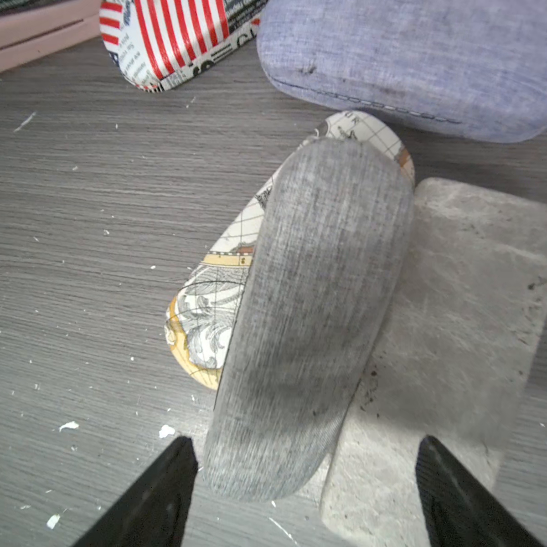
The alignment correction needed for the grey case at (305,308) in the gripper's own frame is 0.003 m to the left and 0.029 m up.
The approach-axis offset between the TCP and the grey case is 0.030 m.
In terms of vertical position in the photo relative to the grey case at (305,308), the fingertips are further down.
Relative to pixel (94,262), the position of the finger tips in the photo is lower.
